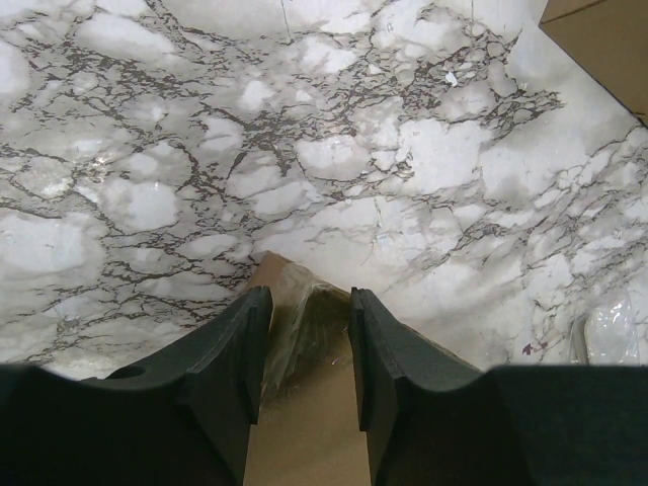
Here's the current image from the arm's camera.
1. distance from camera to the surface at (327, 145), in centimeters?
approx. 20.1cm
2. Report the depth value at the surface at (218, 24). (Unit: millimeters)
approx. 172mm
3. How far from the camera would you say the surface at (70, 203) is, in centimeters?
approx. 16.3cm
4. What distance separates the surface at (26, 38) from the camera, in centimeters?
approx. 14.8cm
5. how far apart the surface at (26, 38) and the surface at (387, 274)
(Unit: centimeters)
approx. 19.3cm
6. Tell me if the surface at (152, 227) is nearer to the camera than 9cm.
no
